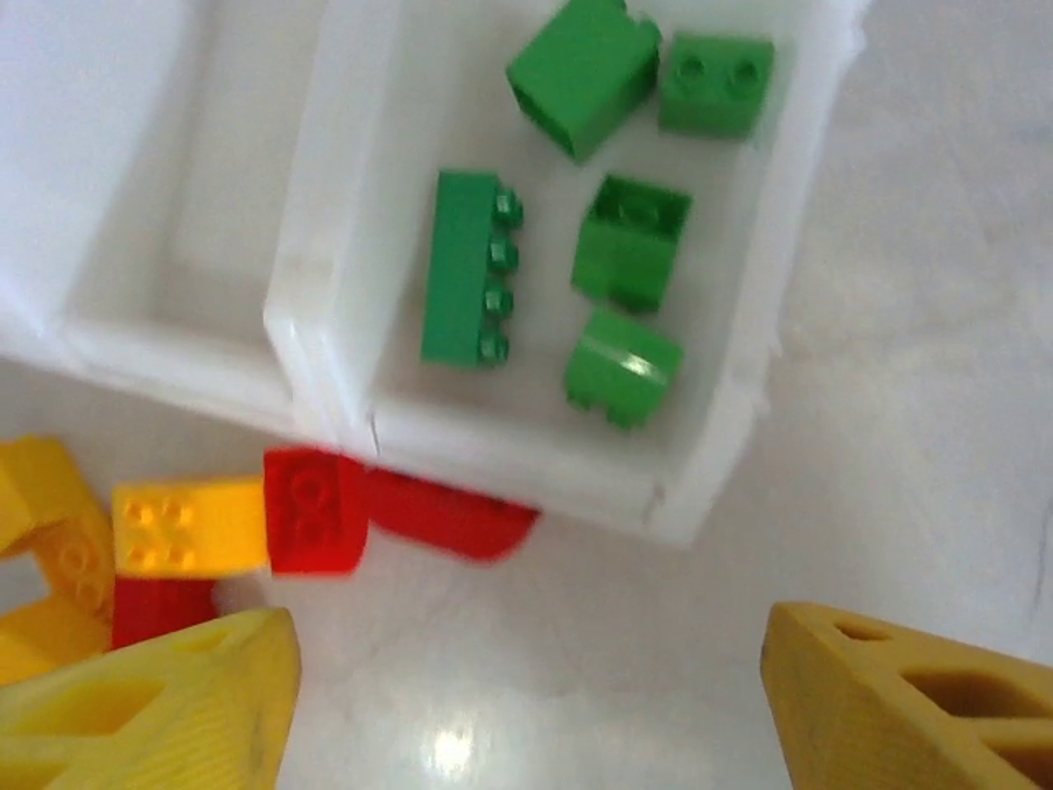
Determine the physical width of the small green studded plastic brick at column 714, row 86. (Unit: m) It measures about 0.03 m.
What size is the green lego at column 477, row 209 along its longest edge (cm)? 6 cm.
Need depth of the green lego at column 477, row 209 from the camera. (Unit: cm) That's 21 cm.
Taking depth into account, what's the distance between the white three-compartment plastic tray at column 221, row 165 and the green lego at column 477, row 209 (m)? Around 0.13 m.
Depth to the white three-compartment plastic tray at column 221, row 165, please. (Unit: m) The white three-compartment plastic tray at column 221, row 165 sits about 0.26 m away.
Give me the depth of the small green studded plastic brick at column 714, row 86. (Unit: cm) It's roughly 20 cm from the lens.
